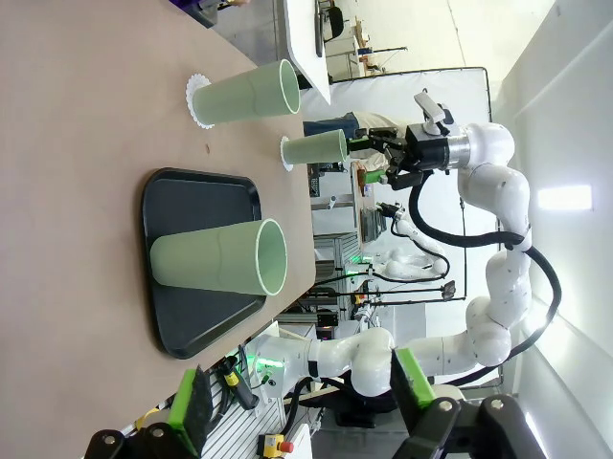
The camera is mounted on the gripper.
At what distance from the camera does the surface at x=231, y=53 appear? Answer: approx. 647 millimeters
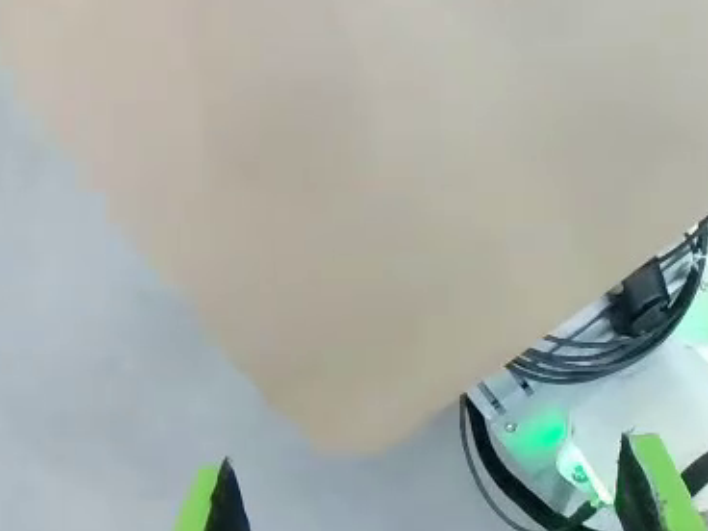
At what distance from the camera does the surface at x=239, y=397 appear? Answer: approx. 1242 millimeters
